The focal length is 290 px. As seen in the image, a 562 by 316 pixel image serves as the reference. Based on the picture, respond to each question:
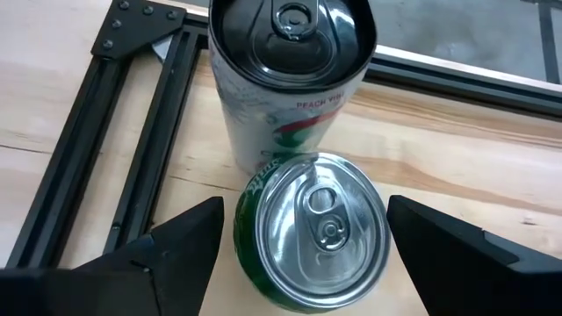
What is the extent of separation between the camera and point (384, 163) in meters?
0.254

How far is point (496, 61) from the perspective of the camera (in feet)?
4.473

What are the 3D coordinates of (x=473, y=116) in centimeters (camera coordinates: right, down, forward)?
(18.8, -4.3, 27.7)

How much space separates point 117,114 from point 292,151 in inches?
7.06

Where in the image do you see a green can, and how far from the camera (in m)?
(320,230), 0.120 m

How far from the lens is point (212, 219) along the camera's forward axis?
93 millimetres

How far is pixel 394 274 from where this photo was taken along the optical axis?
228mm

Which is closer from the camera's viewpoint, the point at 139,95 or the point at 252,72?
the point at 252,72

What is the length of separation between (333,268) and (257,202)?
0.041m

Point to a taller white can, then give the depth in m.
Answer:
(290, 61), 0.093 m

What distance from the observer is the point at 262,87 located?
0.089m

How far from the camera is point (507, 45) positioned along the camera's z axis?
4.569ft

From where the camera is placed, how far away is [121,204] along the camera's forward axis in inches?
8.06

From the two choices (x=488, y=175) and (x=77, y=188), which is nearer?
(x=77, y=188)

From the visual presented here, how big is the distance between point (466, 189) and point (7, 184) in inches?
14.82

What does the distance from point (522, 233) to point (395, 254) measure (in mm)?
125

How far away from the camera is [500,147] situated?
0.272m

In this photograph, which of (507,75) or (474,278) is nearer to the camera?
(474,278)

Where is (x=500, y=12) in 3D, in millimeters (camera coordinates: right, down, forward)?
(1127, -763, 1451)
